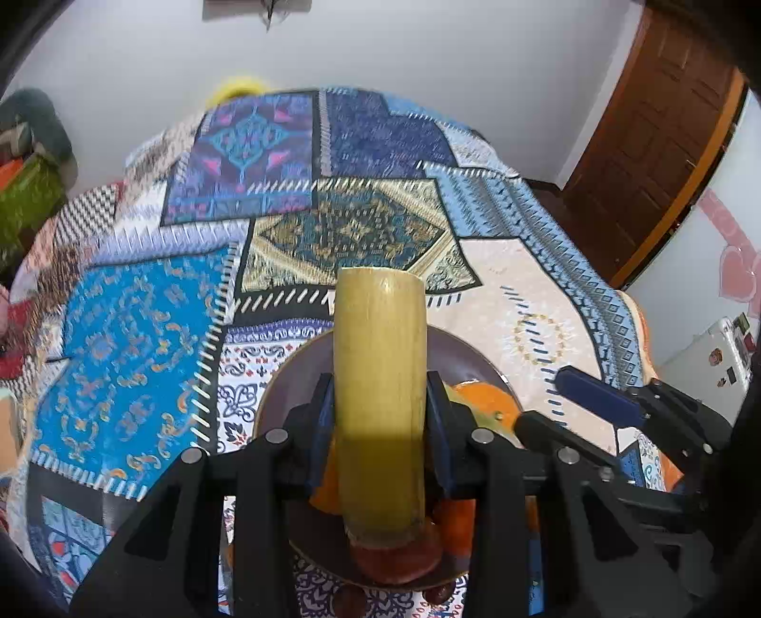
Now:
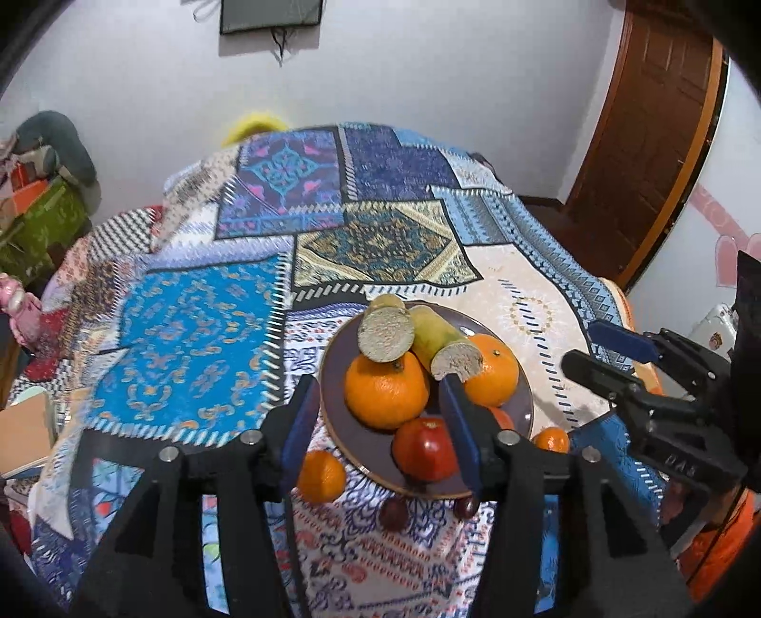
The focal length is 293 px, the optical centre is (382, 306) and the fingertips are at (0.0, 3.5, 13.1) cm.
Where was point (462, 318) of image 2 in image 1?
[453, 344]
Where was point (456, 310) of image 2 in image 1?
[445, 330]
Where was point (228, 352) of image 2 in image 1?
[154, 384]
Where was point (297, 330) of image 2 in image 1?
[235, 359]
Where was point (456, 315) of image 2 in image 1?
[446, 340]
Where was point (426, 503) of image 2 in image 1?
[389, 592]
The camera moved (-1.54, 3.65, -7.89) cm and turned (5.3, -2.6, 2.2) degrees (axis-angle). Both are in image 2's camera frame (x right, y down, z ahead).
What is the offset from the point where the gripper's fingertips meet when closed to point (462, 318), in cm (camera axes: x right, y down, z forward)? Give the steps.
In image 1: (453, 344)
Lens distortion: small
Without the rotation = (453, 344) rotated by (-5.3, 2.6, -2.2) degrees = (471, 370)
Disparity in y = 370 − 318 = 52 px
Pixels from centre = 370 − 306 = 64 px
Depth = (focal length × move down − pixels from centre × move ahead) ÷ disparity = (293 × 3.65 − 64 × (-7.89)) ÷ 52 = (1069.45 − (-504.96)) ÷ 52 = 1574.41 ÷ 52 = 30.3 cm
Right of the camera ≈ 8.6 cm
Down from the camera ≈ 1.2 cm
From the fingertips = (right, down, depth) − fingertips = (8.6, 1.2, 30.3) − (0.0, 3.5, 13.1) = (8.6, -2.3, 17.2) cm
Between the fingers? no
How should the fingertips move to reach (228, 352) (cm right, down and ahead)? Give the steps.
In image 1: (154, 384)
Lens distortion: too large to triangulate
Estimated depth ≈ 24.2 cm
Right of the camera ≈ -14.2 cm
Down from the camera ≈ 4.2 cm
From the fingertips = (right, down, depth) − fingertips = (-14.2, 4.2, 24.2) − (0.0, 3.5, 13.1) = (-14.2, 0.7, 11.1) cm
Between the fingers? no
